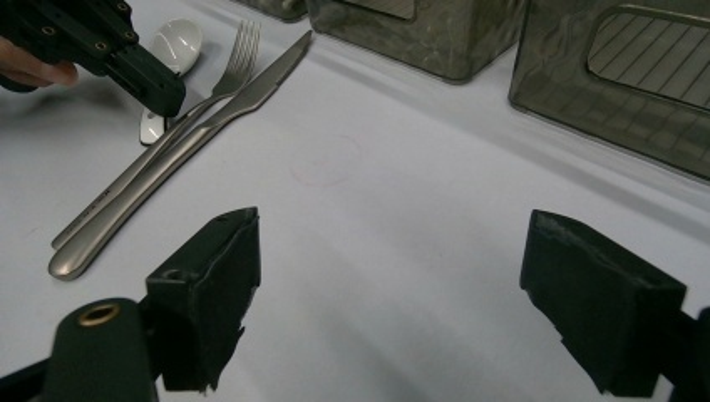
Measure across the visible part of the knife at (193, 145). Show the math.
True span ~ 22.1 cm
Edges: (54, 275), (310, 36)
Apparent span = sqrt((310 - 54)**2 + (275 - 36)**2) = 350 px
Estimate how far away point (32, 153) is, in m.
0.242
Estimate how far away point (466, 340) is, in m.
0.128
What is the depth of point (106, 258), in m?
0.176
